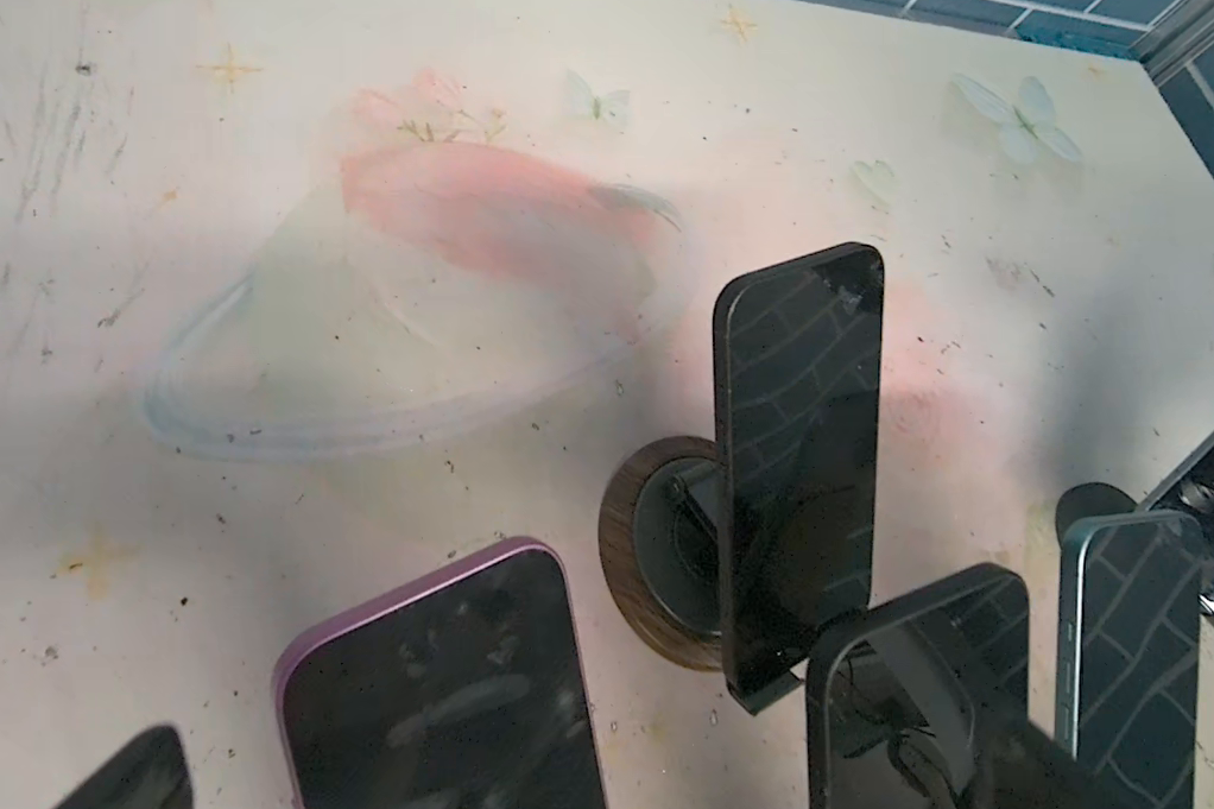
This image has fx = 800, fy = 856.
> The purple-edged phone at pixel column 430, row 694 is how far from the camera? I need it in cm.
18.0 cm
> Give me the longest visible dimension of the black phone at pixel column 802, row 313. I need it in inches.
6.0 in
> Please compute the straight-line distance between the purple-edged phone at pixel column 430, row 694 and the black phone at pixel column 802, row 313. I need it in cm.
15.4 cm
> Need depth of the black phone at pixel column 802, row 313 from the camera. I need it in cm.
26.1 cm
